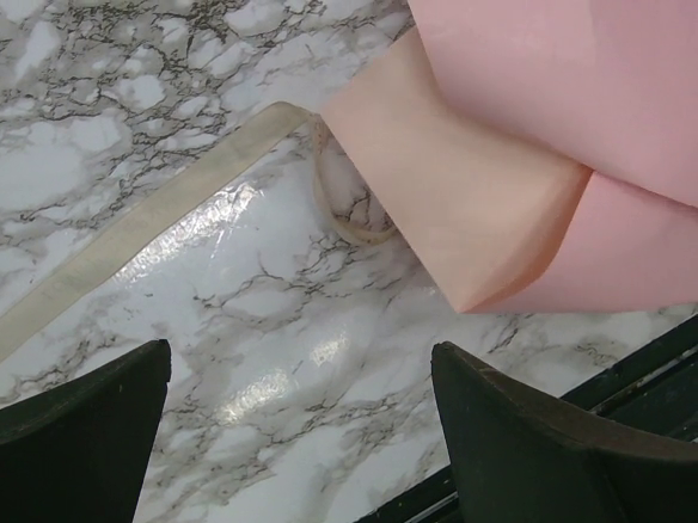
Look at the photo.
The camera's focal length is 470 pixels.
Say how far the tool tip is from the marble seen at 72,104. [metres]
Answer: 0.269 meters.
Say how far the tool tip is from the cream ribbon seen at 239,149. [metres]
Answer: 0.220 meters.
